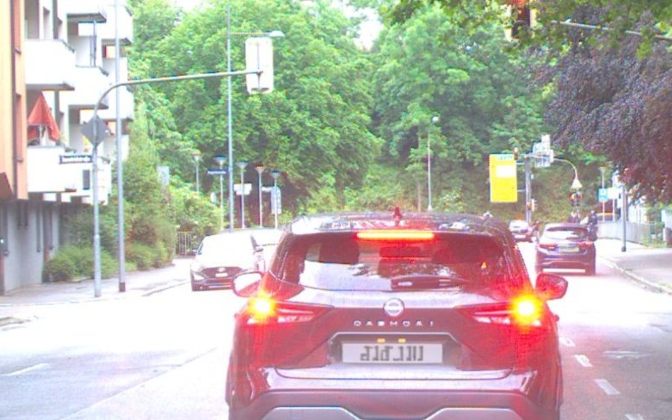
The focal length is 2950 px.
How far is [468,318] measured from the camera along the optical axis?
49.5 feet

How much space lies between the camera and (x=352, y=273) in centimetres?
1520

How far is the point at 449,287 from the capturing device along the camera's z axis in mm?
15174

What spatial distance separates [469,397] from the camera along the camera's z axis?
49.5ft

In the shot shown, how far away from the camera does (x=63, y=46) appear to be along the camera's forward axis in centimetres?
7730

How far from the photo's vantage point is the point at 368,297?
49.8ft

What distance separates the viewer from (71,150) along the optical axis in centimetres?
7732
